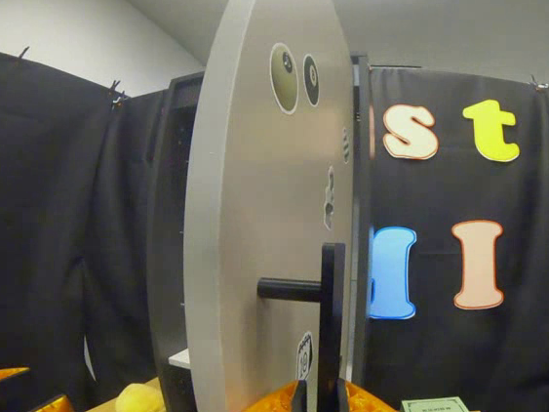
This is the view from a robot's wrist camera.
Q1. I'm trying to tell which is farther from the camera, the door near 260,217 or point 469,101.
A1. Point 469,101 is the more distant one.

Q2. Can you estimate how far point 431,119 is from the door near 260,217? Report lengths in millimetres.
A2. It's about 1001 millimetres.

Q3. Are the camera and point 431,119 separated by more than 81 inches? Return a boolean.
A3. False

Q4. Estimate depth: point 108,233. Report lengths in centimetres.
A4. Approximately 86.4 centimetres.

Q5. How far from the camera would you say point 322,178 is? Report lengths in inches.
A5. About 9.9 inches.

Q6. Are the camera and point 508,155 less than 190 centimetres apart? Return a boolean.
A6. True

